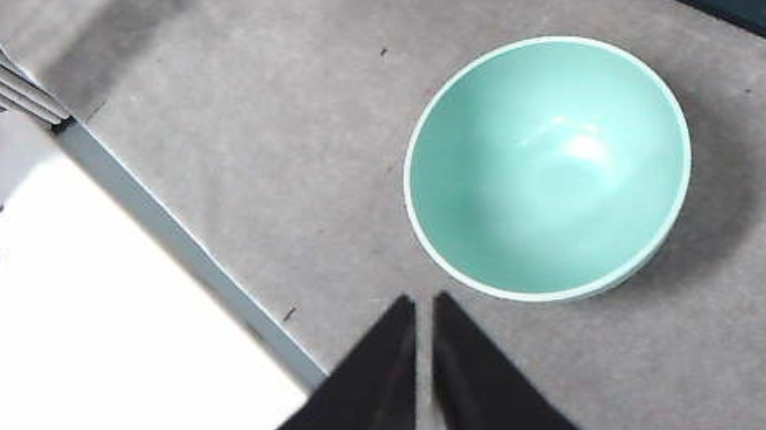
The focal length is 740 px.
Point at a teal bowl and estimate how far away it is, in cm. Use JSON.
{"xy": [548, 162], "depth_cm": 36.7}
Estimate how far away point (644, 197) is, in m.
0.335
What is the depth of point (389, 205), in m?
0.393
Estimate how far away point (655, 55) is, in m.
0.373
